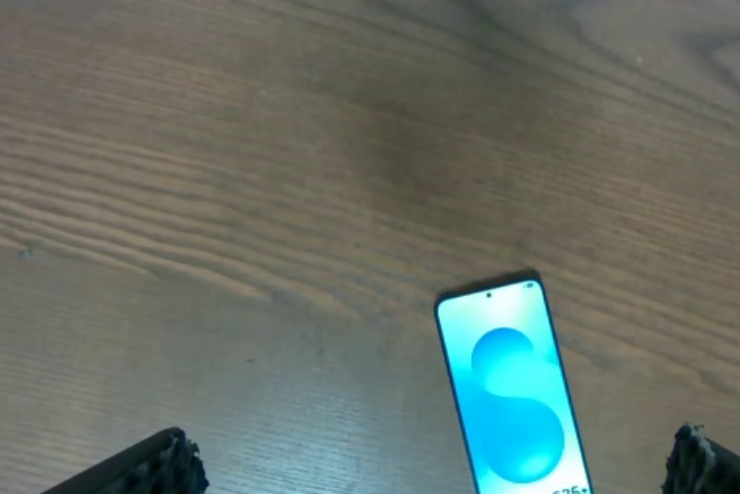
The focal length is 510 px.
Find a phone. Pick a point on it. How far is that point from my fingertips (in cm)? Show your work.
Where the fingertips would meet: at (432, 465), depth ≈ 9.5 cm
Phone: at (494, 321), depth ≈ 33.5 cm
Ahead = object depth − fingertip depth = 33.5 − 9.5 = 24.0 cm
Right of the fingertips ≈ 3.8 cm
Down from the fingertips ≈ -0.9 cm
Straight-line distance = √(ahead² + right² + down²) = √(24.0² + 3.8² + (-0.9)²) = 24.3 cm
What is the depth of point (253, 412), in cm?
32.3
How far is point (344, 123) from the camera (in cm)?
34.3
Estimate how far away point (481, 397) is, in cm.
33.1
